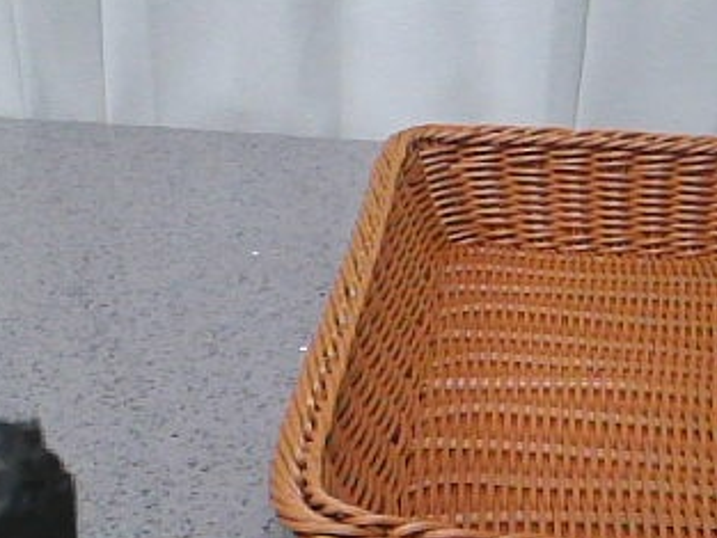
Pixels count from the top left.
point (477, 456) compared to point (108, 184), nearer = Point (477, 456).
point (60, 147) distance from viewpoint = 746 mm.
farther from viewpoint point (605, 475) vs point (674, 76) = Point (674, 76).
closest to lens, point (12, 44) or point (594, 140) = Point (594, 140).
